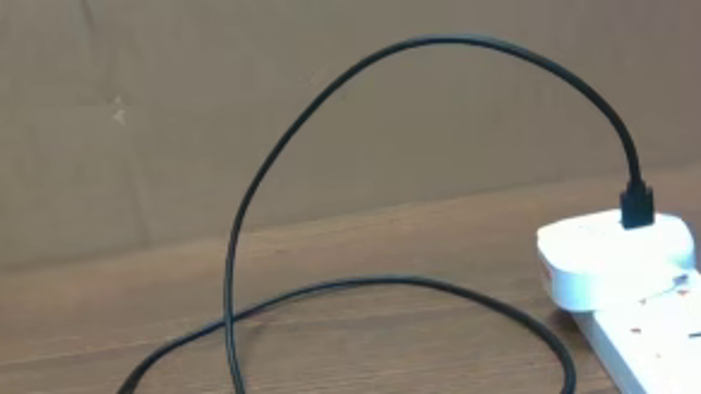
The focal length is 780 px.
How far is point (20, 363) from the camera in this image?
490mm

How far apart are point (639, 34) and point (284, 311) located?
322 millimetres

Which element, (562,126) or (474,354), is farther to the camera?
(562,126)

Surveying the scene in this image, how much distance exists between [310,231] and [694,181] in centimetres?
27.3

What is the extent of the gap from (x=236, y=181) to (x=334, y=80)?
0.11 metres

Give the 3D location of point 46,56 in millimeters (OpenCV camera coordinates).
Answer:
(-236, -110, 586)

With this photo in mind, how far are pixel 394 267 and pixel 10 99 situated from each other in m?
0.33

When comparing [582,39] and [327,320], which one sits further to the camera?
[582,39]

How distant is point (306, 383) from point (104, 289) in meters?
0.22

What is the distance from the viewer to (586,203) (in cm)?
59.2

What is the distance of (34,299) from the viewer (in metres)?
0.58

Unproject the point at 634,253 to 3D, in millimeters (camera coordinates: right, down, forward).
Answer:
(136, 29, 408)

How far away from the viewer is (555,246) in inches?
16.88

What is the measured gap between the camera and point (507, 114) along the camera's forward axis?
0.62 meters

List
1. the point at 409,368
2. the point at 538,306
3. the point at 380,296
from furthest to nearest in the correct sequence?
the point at 380,296, the point at 538,306, the point at 409,368

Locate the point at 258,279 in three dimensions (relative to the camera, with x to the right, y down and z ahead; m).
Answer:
(-0.067, 0.059, 0.554)

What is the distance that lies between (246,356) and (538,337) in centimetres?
16.7

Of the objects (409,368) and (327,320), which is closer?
(409,368)

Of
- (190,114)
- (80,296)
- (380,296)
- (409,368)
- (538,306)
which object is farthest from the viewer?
(190,114)

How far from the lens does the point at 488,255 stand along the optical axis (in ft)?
1.77

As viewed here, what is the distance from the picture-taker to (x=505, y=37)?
600mm

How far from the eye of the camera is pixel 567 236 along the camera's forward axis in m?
0.43

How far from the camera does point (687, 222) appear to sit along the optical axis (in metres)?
0.54
